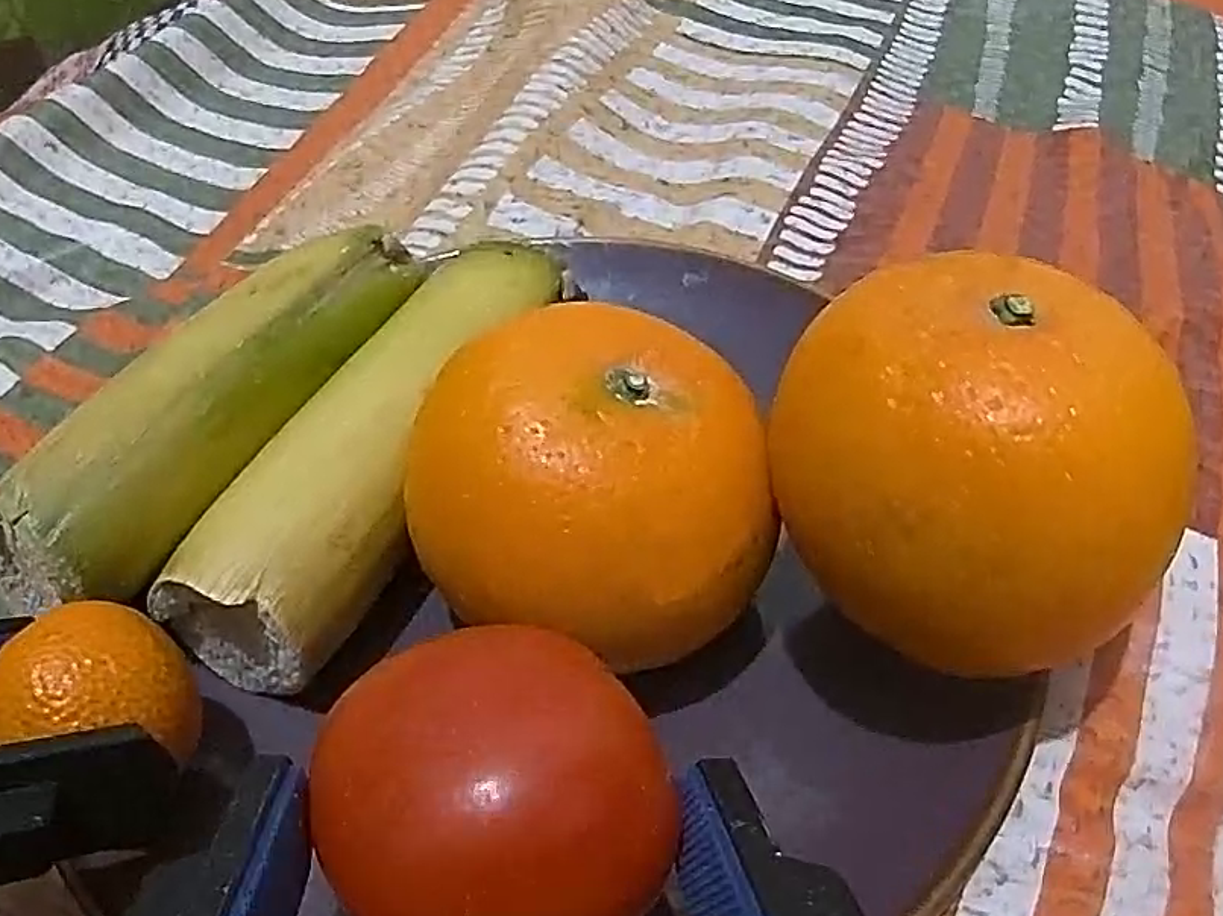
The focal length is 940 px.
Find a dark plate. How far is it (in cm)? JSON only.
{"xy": [877, 768], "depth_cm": 13.6}
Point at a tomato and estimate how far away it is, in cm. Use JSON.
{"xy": [490, 787], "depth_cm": 10.4}
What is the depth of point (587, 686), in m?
0.11
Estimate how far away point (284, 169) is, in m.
0.31
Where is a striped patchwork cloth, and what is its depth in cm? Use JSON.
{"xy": [490, 41], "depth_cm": 31.2}
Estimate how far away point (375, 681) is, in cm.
12.1
